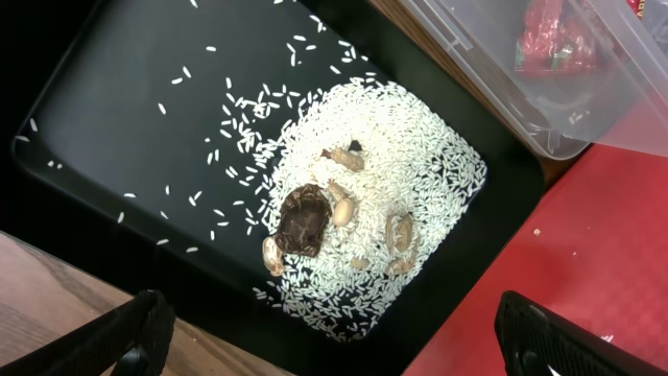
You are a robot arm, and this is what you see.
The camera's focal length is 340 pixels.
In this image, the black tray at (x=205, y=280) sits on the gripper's left.
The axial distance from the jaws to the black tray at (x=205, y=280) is 9.3 cm.
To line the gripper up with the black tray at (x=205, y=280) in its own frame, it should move 8.0 cm left and 7.2 cm down.
